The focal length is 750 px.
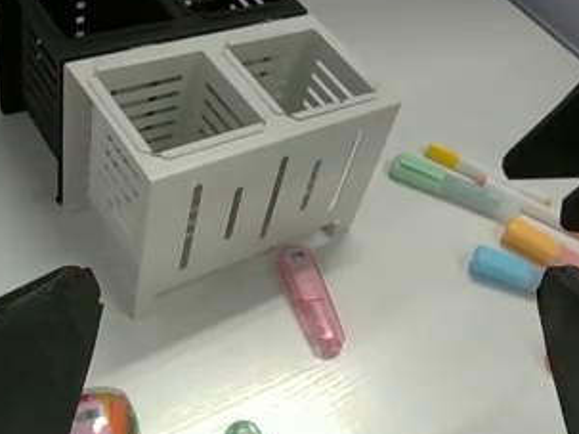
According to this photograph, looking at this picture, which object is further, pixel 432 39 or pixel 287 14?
pixel 432 39

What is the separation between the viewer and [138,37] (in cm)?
48.0

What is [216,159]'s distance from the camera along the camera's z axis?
1.393ft

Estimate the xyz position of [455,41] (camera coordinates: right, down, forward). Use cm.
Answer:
(18.6, -19.6, 81.8)

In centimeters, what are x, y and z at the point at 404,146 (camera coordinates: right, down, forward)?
(10.5, -6.4, 67.6)

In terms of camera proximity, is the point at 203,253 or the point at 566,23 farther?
the point at 566,23

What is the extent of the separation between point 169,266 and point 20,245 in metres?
0.113

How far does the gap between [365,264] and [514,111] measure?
289mm

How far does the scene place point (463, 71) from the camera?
77.9 centimetres

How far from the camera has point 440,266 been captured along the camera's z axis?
1.921ft

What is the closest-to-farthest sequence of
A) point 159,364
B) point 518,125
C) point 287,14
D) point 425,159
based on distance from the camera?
point 159,364
point 287,14
point 425,159
point 518,125

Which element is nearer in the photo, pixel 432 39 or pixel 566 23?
pixel 432 39

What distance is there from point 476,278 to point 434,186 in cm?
9.4

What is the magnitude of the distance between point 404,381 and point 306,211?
0.135 metres

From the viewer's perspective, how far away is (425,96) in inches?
28.88

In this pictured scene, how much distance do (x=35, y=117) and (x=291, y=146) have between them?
222 mm

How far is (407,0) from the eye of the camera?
85.4cm

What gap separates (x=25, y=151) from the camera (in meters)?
0.569

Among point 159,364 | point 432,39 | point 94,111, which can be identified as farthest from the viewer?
point 432,39

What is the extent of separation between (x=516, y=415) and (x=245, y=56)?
30.9 cm

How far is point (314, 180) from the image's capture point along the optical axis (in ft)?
1.654

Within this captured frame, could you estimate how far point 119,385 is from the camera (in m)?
0.462

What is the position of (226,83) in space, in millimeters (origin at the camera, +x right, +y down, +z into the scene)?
(-39, -85, 475)
